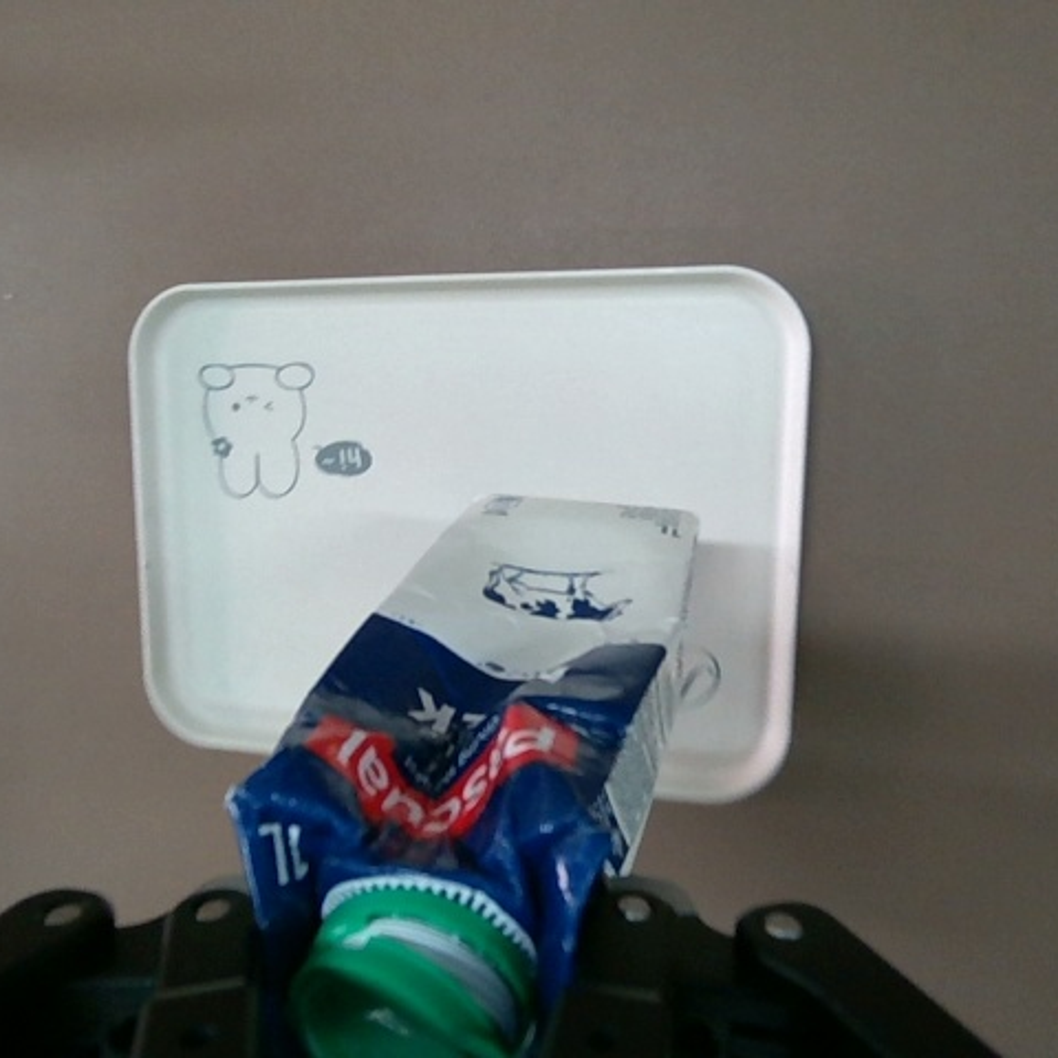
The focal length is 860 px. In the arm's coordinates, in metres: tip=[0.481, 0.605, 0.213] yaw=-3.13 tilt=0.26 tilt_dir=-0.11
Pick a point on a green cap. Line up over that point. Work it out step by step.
Green cap: at (417, 979)
Going straight down, the gripper lands at: (624, 626)
Offset right in the picture: about 0.013 m (as if seen from straight overhead; perspective puts the point's pixel left of the landing spot)
Offset up in the picture: about 0.010 m (as if seen from straight overhead; perspective puts the point's pixel below the landing spot)
Picture right, in the arm's axes = (cos(yaw), sin(yaw)) = (cos(-3.13), sin(-3.13)) = (-1.000, -0.012)
Picture up, in the arm's axes = (-sin(yaw), cos(yaw)) = (0.012, -1.000)
Move = offset right * picture right + offset up * picture up = 0.013 * (-1.000, -0.012) + 0.010 * (0.012, -1.000) = (-0.013, -0.010) m
New position = tip + move = (0.481, 0.605) + (-0.013, -0.010) = (0.468, 0.595) m
Distance to move = sqrt((-0.013)^2 + (-0.010)^2) = 0.016 m
Already lined up (within 0.02 m)? 0.016 < 0.02, so yes
